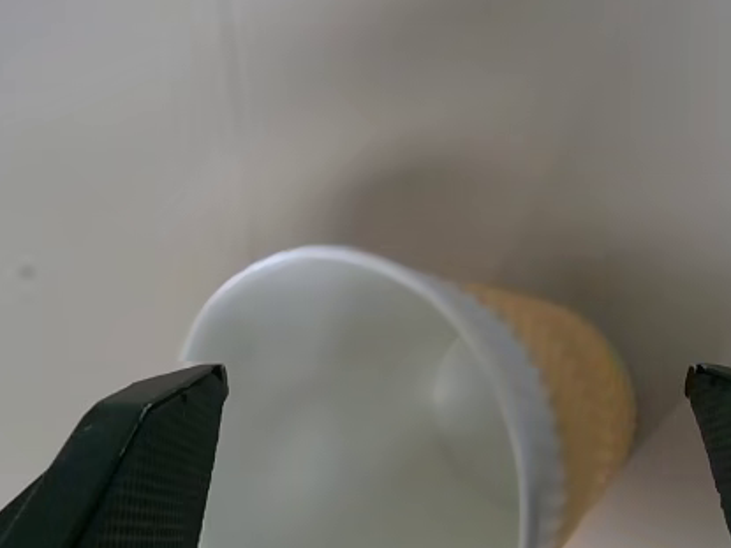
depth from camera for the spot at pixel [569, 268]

It's 17.4 cm away.

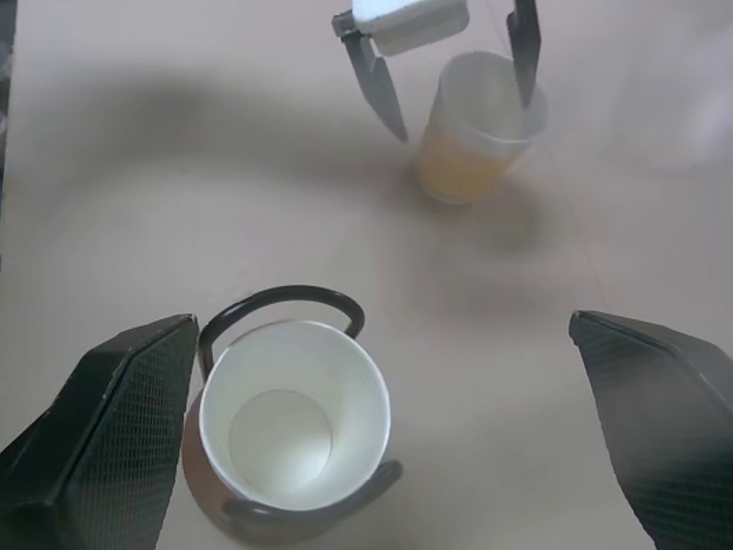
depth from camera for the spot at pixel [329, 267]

It's 35.4 cm away.

